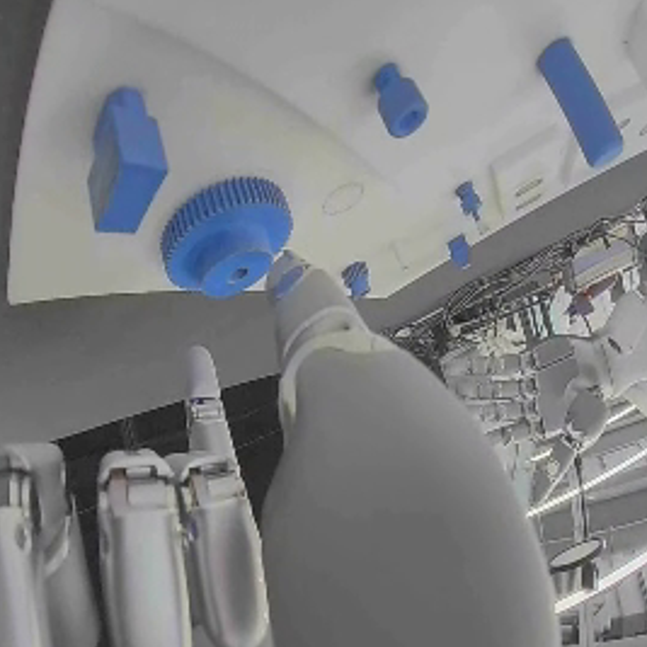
please estimate depth for the gear @ (226, 236)
[centimeters] Number only.
12.9
Tell me which of pixel (355, 175) and pixel (398, 112) sits nearer to the lens.
pixel (398, 112)
Where along the depth axis is pixel (168, 318), counting from the camera in centimeters? Number only.
21.4
Which is closer to where the photo was taken from, pixel (553, 381) or pixel (299, 139)?
pixel (299, 139)
Check whether the distance from the camera to pixel (323, 158) is below 6cm. Return a boolean.
false
distance from camera to pixel (517, 241) in centimeters? Number only.
45.5
Next, the distance between pixel (323, 158) and the gear @ (226, 236). [centimeters] Number only.
4.9
